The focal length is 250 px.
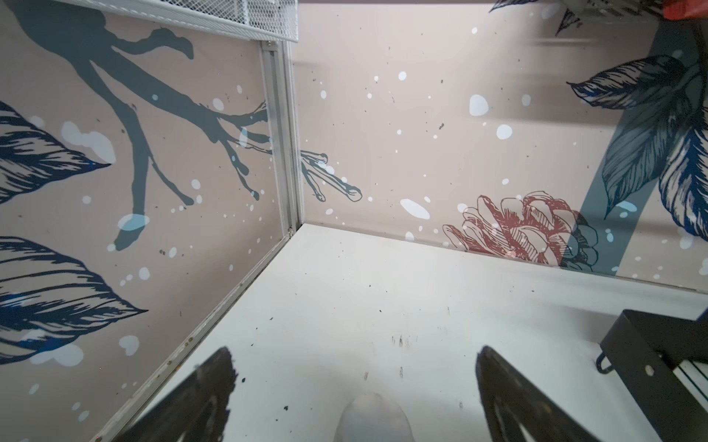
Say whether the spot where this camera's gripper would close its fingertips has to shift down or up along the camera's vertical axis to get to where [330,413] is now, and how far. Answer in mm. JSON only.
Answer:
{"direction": "down", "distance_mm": 130}

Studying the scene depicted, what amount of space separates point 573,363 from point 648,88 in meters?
0.37

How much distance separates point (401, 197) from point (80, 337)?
0.47m

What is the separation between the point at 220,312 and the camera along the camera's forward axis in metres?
0.40

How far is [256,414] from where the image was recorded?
241mm

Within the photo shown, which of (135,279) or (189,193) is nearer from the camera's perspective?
(135,279)

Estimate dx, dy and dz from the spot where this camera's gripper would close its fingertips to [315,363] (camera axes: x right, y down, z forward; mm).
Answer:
(-42, 108, 191)

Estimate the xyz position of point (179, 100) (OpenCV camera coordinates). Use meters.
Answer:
(-0.212, -0.132, 0.304)

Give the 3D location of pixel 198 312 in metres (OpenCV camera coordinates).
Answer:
(-0.232, 0.137, 0.375)

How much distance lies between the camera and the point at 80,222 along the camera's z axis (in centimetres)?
23.0

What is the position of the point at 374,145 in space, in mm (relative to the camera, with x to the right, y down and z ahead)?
(43, -127, 483)

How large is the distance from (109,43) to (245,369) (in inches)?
13.07

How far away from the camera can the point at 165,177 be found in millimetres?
300

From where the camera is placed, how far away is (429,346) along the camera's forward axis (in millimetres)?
306

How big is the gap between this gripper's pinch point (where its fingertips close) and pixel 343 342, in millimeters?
234

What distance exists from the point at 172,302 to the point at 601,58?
26.45 inches

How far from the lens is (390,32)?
1.322 ft

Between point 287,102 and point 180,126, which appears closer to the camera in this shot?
point 180,126

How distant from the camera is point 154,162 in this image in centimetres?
28.6

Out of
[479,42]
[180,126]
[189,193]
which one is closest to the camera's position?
[180,126]

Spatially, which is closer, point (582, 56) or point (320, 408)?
point (320, 408)

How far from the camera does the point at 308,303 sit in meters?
0.36

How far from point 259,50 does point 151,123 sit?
0.23 m

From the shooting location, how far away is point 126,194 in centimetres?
26.2

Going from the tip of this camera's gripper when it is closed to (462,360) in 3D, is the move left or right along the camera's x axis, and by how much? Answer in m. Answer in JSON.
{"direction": "right", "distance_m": 0.130}

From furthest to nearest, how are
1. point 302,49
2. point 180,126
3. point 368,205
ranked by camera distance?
point 368,205
point 302,49
point 180,126

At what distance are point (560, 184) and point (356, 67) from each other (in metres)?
0.40
